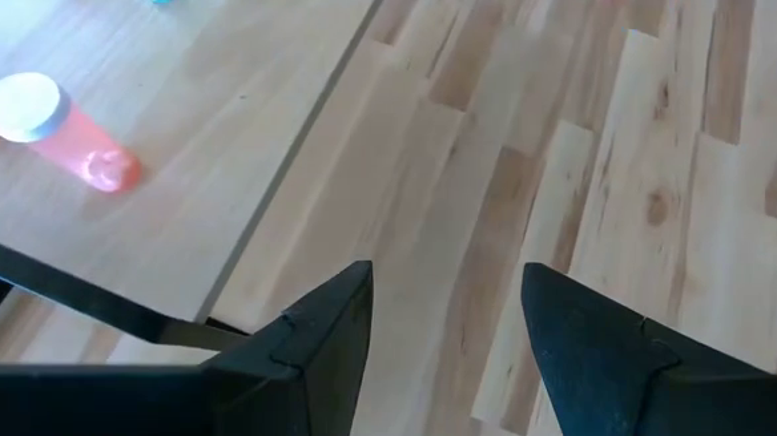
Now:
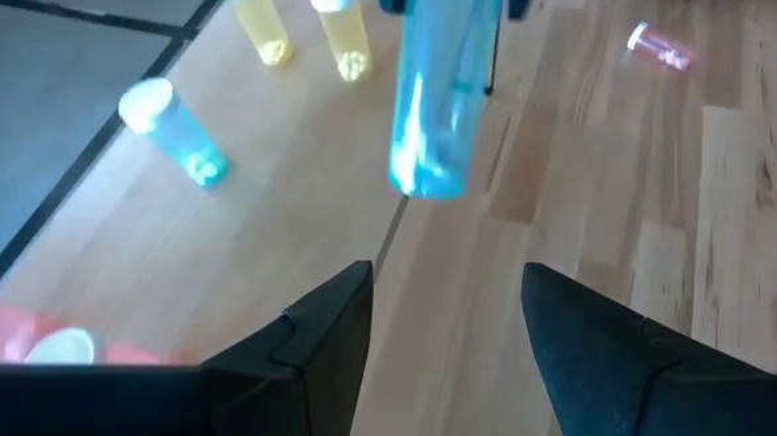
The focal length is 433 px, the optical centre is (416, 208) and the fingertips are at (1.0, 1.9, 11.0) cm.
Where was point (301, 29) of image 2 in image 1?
out of view
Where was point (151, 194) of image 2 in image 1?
[95, 1]
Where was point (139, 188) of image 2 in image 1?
out of view
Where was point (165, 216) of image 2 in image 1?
[113, 23]
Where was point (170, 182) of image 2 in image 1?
out of view
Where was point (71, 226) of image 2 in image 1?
[2, 22]
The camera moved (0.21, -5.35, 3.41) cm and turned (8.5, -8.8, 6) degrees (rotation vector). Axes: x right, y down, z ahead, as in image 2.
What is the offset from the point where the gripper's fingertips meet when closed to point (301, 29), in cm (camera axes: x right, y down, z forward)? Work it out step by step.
Match in image 1: out of view, so can't triangulate
Depth ≈ 30.5 cm
Right of the camera = (x - centre x) * depth / focal length = (301 - 416) * 30.5 / 433 = -8.1 cm
Down from the camera = (y - centre y) * depth / focal length = (29 - 208) * 30.5 / 433 = -12.6 cm
From the fingertips = (right, down, depth) - fingertips = (-8.1, -12.6, 30.5) - (1.0, 1.9, 11.0) = (-9.1, -14.5, 19.5) cm
Would closing now pinch that exact spot? no
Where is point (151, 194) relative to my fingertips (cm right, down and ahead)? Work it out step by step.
Match in image 1: (95, 1)
Lens distortion: small
Corrected for the turn = (95, 1) rotated by (-8.5, 8.8, -6) degrees = (187, 116)
Disparity in y = 116 - 194 = -78 px
Pixels from centre = 116 - 208 = -92 px
Depth = (focal length * move down - pixels from centre * move ahead) / disparity = (433 * (-5.35) - (-92) * 3.41) / (-78) = (-2316.55 - (-313.72)) / (-78) = -2002.83 / (-78) = 25.7 cm
Right of the camera ≈ -15.9 cm
Down from the camera ≈ -0.8 cm
From the fingertips = (right, down, depth) - fingertips = (-15.9, -0.8, 25.7) - (1.0, 1.9, 11.0) = (-16.9, -2.7, 14.7) cm
Would closing now pinch that exact spot? no
